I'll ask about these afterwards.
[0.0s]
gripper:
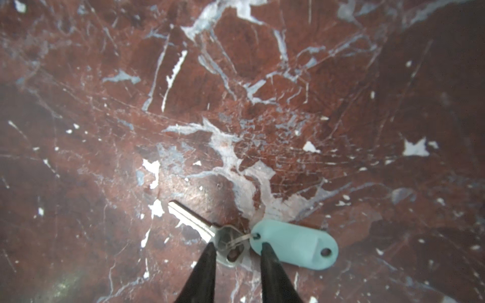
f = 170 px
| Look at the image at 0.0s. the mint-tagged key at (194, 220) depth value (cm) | 10.3 |
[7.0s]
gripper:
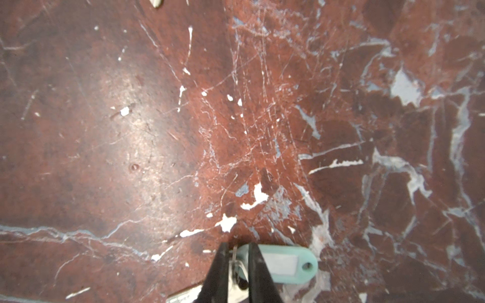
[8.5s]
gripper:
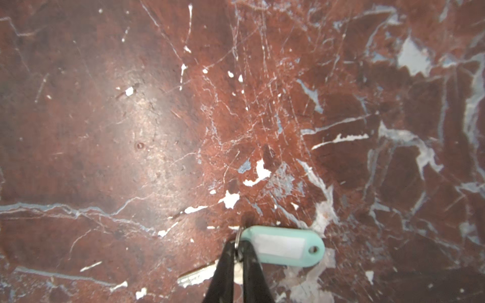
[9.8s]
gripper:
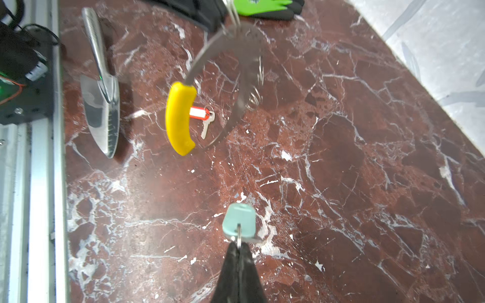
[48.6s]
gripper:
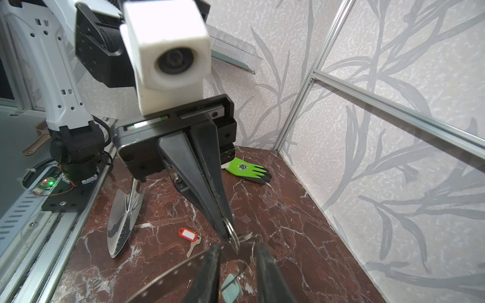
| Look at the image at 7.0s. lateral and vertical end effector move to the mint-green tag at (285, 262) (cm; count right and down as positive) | (3.0, 1.1) |
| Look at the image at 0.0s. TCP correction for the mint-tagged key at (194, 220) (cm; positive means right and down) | (-2.4, -0.7) |
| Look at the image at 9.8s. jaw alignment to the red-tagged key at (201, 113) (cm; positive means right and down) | (-6.0, -0.9) |
